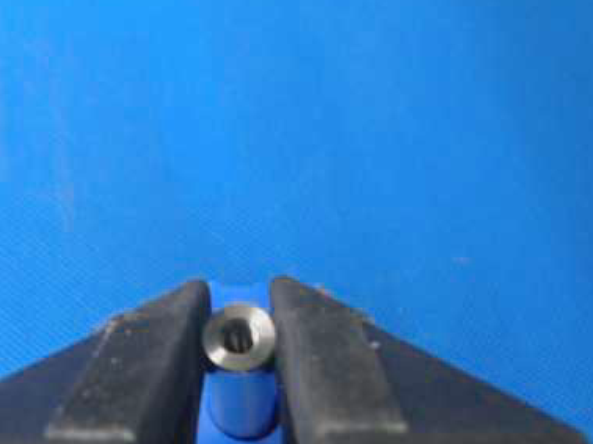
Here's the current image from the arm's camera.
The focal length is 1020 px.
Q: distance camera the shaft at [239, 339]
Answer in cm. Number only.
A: 13.1
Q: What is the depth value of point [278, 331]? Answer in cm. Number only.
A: 12.6
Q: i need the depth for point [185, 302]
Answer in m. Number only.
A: 0.124
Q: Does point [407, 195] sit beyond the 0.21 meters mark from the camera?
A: Yes
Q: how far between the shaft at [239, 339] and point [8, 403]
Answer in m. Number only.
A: 0.049
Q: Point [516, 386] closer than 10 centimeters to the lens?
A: No
